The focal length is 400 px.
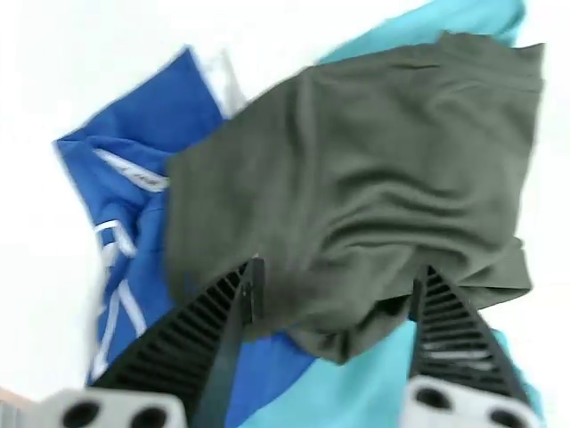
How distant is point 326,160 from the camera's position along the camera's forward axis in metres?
0.226

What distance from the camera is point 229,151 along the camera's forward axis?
24.1cm

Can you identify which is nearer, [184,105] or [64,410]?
[64,410]

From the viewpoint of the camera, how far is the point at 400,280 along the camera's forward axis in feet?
0.743

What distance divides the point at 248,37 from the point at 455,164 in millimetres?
135

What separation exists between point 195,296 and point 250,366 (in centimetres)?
15.5

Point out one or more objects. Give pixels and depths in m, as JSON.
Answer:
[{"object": "dark grey shirt", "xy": [356, 178], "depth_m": 0.224}, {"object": "blue shirt", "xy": [134, 170], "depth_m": 0.254}, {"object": "teal shirt", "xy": [374, 396], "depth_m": 0.248}]

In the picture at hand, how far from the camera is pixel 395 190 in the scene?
219 mm

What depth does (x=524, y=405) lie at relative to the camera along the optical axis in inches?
2.86

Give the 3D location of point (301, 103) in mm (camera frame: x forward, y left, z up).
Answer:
(225, -14, 58)

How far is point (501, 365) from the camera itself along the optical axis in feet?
0.273

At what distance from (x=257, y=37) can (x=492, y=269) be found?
0.606ft

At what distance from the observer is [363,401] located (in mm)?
248

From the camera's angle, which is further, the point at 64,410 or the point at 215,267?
the point at 215,267

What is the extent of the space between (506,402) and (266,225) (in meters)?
0.168

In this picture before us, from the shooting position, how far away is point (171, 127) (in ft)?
0.814

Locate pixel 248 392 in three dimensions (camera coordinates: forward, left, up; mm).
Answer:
(247, 17, -112)
